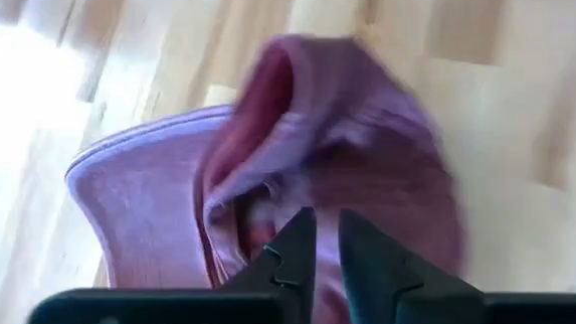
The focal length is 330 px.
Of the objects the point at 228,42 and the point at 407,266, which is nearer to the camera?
the point at 407,266

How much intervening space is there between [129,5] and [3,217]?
0.608 ft

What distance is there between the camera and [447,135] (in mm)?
188

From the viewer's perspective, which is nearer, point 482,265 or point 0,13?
point 482,265

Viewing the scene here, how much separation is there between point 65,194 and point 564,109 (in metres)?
0.329

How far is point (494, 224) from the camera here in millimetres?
175

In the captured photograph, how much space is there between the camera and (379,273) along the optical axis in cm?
6.7

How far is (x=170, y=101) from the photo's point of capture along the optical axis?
0.234 m

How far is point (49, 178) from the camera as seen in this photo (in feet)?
0.809

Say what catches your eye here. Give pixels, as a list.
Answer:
- maroon hat [311, 156]

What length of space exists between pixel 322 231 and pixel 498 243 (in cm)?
10.3

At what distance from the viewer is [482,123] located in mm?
185

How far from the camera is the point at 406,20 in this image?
0.673ft

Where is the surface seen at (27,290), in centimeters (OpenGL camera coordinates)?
(-18.5, -9.1, -23.6)

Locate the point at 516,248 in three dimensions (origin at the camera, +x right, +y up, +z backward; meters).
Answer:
(0.125, -0.047, -0.171)

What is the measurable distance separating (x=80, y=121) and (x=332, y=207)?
20.4cm

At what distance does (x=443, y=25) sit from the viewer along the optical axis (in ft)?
0.654

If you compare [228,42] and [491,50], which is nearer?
[491,50]
